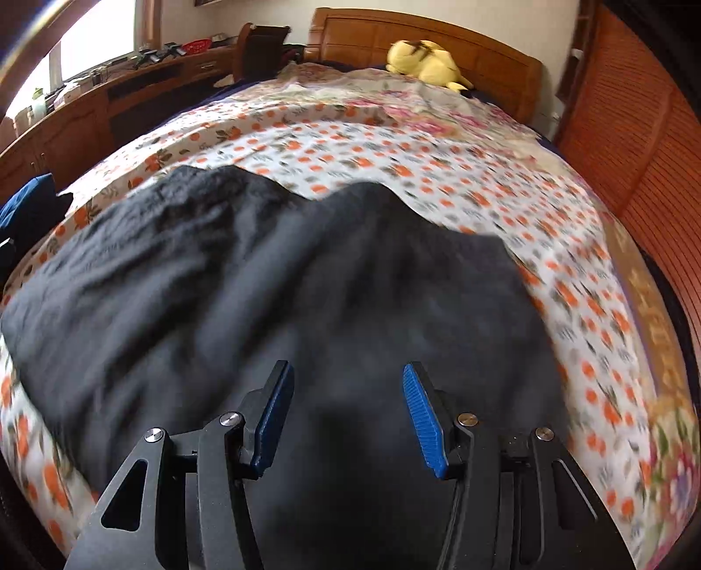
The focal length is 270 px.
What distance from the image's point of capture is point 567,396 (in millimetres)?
169

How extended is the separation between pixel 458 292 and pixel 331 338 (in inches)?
4.44

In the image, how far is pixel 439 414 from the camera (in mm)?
78

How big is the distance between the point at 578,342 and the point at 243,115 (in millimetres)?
699

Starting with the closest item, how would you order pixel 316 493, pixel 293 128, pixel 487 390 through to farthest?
pixel 316 493 → pixel 487 390 → pixel 293 128

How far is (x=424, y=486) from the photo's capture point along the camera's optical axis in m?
0.120

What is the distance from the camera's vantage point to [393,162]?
0.414m

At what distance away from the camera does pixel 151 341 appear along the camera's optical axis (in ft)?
0.502

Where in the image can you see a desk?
(101, 101)

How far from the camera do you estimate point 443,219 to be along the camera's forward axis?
0.317m

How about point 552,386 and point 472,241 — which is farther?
point 472,241

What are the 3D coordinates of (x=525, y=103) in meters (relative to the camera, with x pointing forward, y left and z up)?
(1.021, -1.044, 1.163)

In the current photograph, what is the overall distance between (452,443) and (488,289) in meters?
0.180

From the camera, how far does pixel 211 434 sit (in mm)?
64

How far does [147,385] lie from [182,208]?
22.4 cm

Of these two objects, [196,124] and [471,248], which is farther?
[196,124]

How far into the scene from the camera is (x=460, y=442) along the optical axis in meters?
0.069

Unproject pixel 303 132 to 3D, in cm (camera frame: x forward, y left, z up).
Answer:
(47.5, 9.5, 34.5)
